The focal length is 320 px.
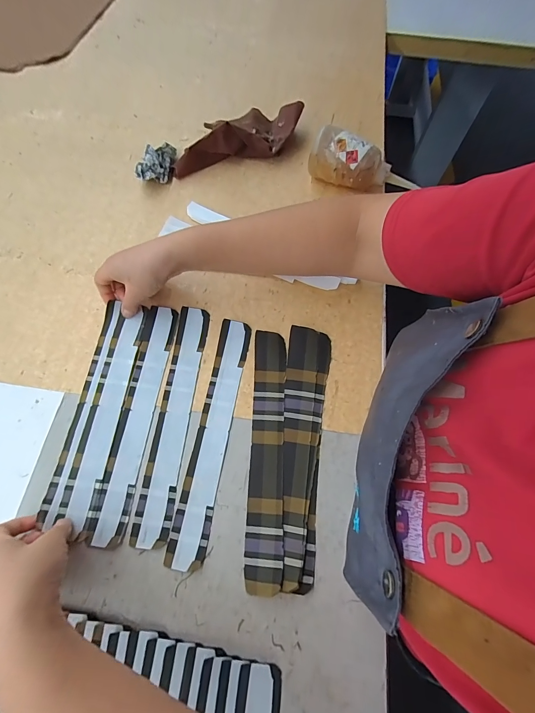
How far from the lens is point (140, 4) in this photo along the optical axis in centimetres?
65.9

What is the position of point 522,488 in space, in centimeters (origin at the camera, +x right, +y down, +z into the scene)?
(12.7, 6.6, 16.2)

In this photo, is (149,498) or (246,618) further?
(149,498)

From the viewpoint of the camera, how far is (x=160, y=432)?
358 millimetres

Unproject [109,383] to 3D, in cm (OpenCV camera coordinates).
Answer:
(-18.2, 3.1, 37.4)

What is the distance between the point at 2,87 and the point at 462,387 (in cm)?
82.1

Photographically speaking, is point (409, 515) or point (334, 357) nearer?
point (409, 515)

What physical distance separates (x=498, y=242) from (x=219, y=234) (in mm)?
242

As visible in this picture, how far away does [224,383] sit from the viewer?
37.8cm

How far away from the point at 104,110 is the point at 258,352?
20.19 inches

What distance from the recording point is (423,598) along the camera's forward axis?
0.18 m

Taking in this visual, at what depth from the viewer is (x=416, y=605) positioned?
18.7 centimetres

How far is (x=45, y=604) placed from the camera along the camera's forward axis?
0.23 metres

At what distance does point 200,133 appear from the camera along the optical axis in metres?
0.53

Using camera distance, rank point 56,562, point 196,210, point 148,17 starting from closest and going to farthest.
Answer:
point 56,562 → point 196,210 → point 148,17

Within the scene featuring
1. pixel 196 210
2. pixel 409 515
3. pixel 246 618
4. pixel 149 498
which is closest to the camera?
pixel 409 515

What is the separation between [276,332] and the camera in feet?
1.32

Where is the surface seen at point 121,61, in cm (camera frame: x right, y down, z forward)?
(-26.8, -54.1, 58.3)

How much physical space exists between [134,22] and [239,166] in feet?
1.51

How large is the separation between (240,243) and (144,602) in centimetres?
35.6

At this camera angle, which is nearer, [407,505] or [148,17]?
[407,505]

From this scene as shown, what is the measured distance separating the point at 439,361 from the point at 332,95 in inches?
21.56

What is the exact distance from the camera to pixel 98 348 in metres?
0.39
